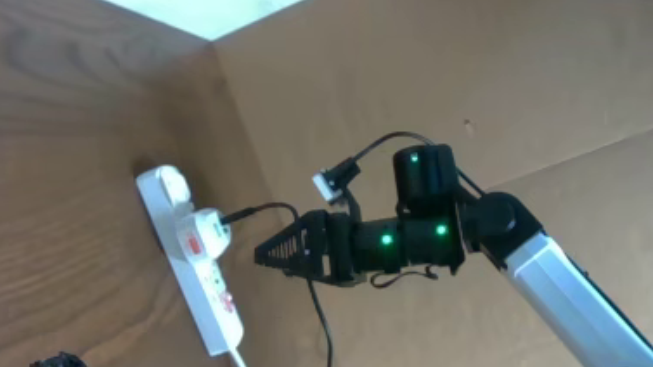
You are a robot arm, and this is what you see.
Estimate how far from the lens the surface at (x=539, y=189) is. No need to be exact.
~92 cm
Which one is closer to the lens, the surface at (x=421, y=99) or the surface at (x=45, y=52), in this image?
The surface at (x=45, y=52)
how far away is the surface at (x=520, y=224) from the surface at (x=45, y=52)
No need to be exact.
~47 cm
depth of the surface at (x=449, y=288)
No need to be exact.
~97 cm
